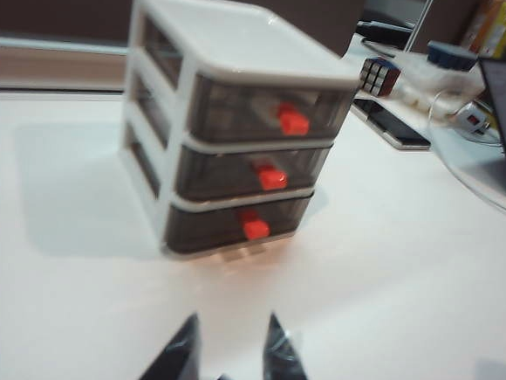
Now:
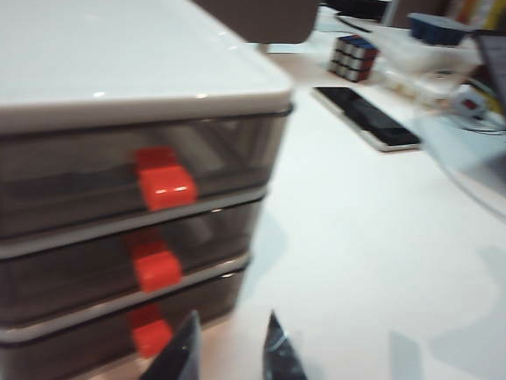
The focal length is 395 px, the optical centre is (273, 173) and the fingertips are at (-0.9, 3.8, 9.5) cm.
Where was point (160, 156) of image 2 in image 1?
[290, 107]
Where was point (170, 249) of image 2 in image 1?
[278, 169]
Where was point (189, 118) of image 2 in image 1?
[303, 88]
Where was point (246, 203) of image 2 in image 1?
[321, 149]
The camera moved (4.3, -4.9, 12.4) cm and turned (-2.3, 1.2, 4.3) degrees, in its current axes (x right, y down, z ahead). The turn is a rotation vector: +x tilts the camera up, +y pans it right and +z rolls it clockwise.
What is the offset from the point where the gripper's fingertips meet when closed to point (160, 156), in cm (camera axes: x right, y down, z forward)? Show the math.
In image 1: (290, 107)
Lens distortion: small
Corrected for the turn = (290, 107) rotated by (2.3, -1.2, -4.3) degrees = (276, 90)
Shift in x = 276 − 160 = 116 px
Pixels from centre = 276 − 273 = 3 px
Depth = (focal length × move right − pixels from centre × move ahead) / shift = (395 × 4.3 − 3 × 12.4) / 116 = (1698.5 − 37.2) / 116 = 1661.3 / 116 = 14.3 cm
Right of the camera = (x − centre x) × depth / focal length = (160 − 273) × 14.3 / 395 = -4.1 cm
Down from the camera = (y − centre y) × depth / focal length = (156 − 173) × 14.3 / 395 = -0.6 cm
Offset = (right, down, depth) − fingertips = (-4.1, -0.6, 14.3) − (-0.9, 3.8, 9.5) = (-3.2, -4.4, 4.8) cm
Between the fingers? no
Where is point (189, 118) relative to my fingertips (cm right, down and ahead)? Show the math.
In image 1: (303, 88)
Lens distortion: small
Corrected for the turn = (303, 88) rotated by (2.3, -1.2, -4.3) degrees = (288, 70)
Shift in x = 288 − 189 = 99 px
Pixels from centre = 288 − 273 = 15 px
Depth = (focal length × move right − pixels from centre × move ahead) / shift = (395 × 4.3 − 15 × 12.4) / 99 = (1698.5 − 186) / 99 = 1512.5 / 99 = 15.3 cm
Right of the camera = (x − centre x) × depth / focal length = (189 − 273) × 15.3 / 395 = -3.3 cm
Down from the camera = (y − centre y) × depth / focal length = (118 − 173) × 15.3 / 395 = -2.1 cm
Offset = (right, down, depth) − fingertips = (-3.3, -2.1, 15.3) − (-0.9, 3.8, 9.5) = (-2.4, -5.9, 5.8) cm
Between the fingers? no
